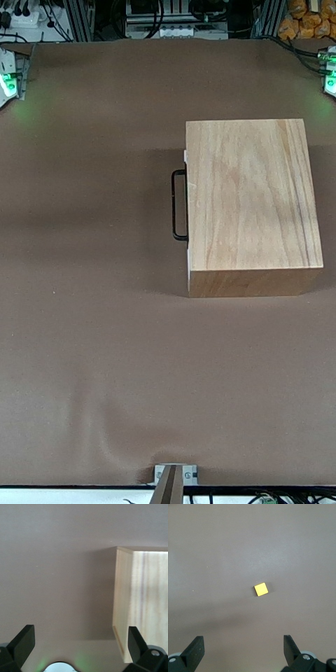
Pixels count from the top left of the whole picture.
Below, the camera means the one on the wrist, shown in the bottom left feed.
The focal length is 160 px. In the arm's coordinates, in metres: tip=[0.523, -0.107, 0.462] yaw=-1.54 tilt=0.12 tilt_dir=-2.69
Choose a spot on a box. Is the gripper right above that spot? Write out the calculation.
Box: at (164, 602)
Going straight down, the gripper lands at: (83, 567)
Offset right in the image ≈ 0.228 m
Offset up in the image ≈ -0.072 m
Image right, in the arm's axes = (cos(yaw), sin(yaw)) = (cos(-1.54), sin(-1.54)) = (0.031, -1.000)
Image up, in the arm's axes = (-sin(yaw), cos(yaw)) = (1.000, 0.031)
Move = offset right × image right + offset up × image up = 0.228 × (0.031, -1.000) + (-0.072) × (1.000, 0.031) = (-0.065, -0.230) m
New position = tip + move = (0.523, -0.107) + (-0.065, -0.230) = (0.458, -0.337) m
Distance to move = √((-0.065)² + (-0.230)²) = 0.239 m
Lined up (within 0.02 m)? 0.239 ≥ 0.02, so no
